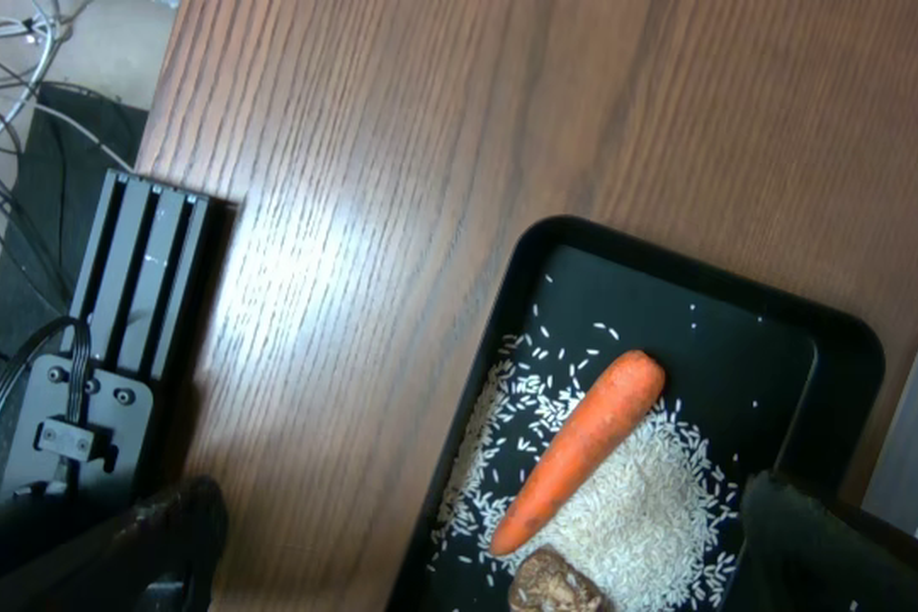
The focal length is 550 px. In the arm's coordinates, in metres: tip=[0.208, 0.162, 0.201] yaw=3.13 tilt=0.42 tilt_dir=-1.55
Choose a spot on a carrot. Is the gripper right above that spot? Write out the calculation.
Carrot: at (614, 405)
Going straight down, the gripper lands at: (488, 357)
Offset right in the picture ≈ 0.064 m
Offset up in the picture ≈ -0.021 m
Picture right, in the arm's axes = (cos(yaw), sin(yaw)) = (cos(3.13), sin(3.13)) = (-1.000, 0.012)
Picture up, in the arm's axes = (-sin(yaw), cos(yaw)) = (-0.012, -1.000)
Move = offset right · picture right + offset up · picture up = 0.064 · (-1.000, 0.012) + (-0.021) · (-0.012, -1.000) = (-0.064, 0.022) m
Target = tip + move = (0.208, 0.162) + (-0.064, 0.022) = (0.144, 0.184) m
Length of the move = √((-0.064)² + 0.022²) = 0.068 m
Lined up (within 0.02 m)? 0.068 ≥ 0.02, so no
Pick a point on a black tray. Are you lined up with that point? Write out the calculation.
Black tray: at (774, 366)
Going straight down, the gripper lands at: (488, 357)
Offset right in the picture ≈ 0.156 m
Offset up in the picture ≈ -0.003 m
Picture right, in the arm's axes = (cos(yaw), sin(yaw)) = (cos(3.13), sin(3.13)) = (-1.000, 0.012)
Picture up, in the arm's axes = (-sin(yaw), cos(yaw)) = (-0.012, -1.000)
Move = offset right · picture right + offset up · picture up = 0.156 · (-1.000, 0.012) + (-0.003) · (-0.012, -1.000) = (-0.156, 0.005) m
Target = tip + move = (0.208, 0.162) + (-0.156, 0.005) = (0.052, 0.167) m
Length of the move = √((-0.156)² + 0.005²) = 0.156 m
Lined up (within 0.02 m)? 0.156 ≥ 0.02, so no
